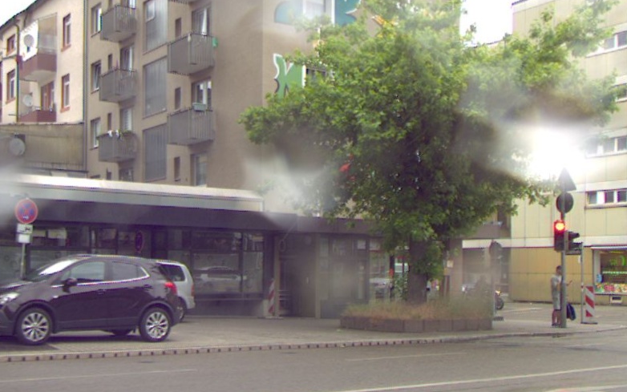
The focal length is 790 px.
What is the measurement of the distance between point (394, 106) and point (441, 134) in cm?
142

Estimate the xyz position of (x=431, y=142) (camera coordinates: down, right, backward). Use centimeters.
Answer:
(-122, 273, -2011)

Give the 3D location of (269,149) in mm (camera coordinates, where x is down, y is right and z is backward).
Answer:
(-1563, -1644, -28207)

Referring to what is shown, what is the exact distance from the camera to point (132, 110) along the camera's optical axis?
35.0m

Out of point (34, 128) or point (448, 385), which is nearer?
point (448, 385)

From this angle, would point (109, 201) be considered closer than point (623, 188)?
Yes

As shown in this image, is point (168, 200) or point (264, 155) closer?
point (168, 200)

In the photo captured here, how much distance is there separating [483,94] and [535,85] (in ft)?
4.77

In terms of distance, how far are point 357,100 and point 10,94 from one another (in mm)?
33131

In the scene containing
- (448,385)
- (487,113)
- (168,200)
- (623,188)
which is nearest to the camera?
(448,385)

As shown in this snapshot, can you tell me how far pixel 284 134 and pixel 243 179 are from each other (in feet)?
28.9

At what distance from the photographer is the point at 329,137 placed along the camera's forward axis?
21.1 meters

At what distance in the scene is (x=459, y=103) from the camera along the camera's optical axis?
1889cm

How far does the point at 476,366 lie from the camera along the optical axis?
11.5m

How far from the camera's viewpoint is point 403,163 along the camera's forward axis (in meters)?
21.1

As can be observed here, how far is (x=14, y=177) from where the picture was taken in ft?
71.6

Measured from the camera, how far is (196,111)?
97.9 feet

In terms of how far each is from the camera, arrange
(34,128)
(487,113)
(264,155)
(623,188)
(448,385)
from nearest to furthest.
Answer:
(448,385) → (487,113) → (264,155) → (34,128) → (623,188)

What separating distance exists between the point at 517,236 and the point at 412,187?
1415 inches

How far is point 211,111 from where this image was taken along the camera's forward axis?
99.2 feet

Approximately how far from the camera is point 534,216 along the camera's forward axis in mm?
54979

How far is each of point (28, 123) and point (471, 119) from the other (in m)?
25.5

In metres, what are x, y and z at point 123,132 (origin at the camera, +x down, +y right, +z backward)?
(-2.79, -8.57, -34.83)
